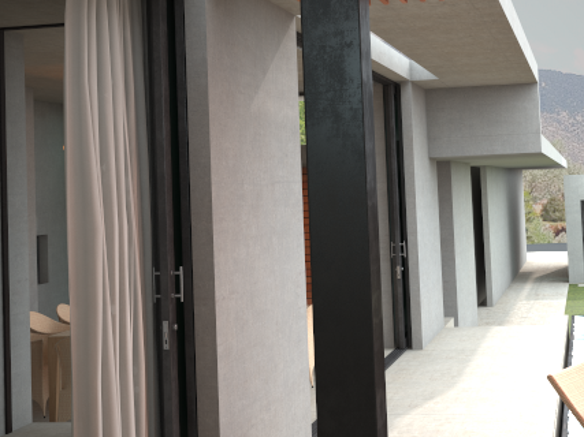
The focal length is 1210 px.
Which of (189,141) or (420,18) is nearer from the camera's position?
(189,141)

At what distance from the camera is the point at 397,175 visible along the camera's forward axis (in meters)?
14.7

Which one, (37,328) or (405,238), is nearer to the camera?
(37,328)

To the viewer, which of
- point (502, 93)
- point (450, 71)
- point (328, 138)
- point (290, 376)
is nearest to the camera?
point (328, 138)

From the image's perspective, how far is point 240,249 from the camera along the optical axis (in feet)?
23.7

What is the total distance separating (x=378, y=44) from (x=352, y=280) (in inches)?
400

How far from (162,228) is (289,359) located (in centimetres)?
204

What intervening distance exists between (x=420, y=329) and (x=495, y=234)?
13.0 m

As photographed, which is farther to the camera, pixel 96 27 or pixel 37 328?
pixel 37 328

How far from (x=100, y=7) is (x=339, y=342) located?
4171 millimetres

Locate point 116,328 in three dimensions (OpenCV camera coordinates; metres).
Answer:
(-0.89, 0.55, 6.30)

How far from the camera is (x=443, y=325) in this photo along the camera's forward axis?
1696cm

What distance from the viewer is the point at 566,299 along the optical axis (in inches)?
1052

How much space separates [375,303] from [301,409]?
245 inches

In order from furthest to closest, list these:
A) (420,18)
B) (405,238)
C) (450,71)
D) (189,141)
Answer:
(405,238) > (450,71) > (420,18) > (189,141)

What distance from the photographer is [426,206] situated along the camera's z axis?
15.6 metres

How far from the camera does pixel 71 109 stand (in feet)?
19.9

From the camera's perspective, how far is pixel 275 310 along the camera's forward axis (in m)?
8.00

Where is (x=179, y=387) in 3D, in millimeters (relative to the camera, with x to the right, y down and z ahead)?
(-613, 920, 6809)

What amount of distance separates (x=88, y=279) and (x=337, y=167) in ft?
12.5

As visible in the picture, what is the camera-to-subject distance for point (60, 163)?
53.5 feet

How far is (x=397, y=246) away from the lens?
14652 millimetres

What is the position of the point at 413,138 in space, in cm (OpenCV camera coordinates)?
(150, -98, 1478)
